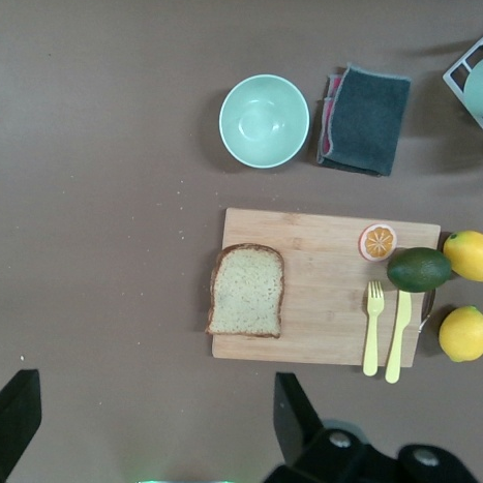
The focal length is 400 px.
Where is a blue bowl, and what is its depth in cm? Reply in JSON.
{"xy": [264, 115], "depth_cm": 56.4}
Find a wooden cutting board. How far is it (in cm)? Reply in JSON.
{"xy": [328, 275], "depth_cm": 61.6}
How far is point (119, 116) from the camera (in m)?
0.576
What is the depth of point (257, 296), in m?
0.611
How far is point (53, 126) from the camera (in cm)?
57.6
